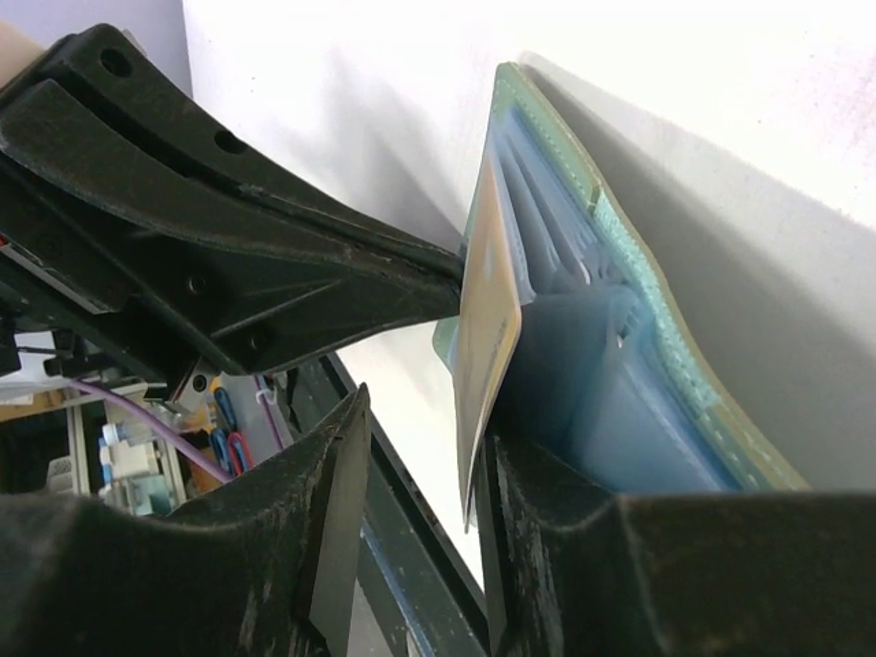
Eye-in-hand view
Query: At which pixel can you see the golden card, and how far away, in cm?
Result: (x=492, y=344), 12.0cm
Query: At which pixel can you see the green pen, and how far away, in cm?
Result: green pen not visible
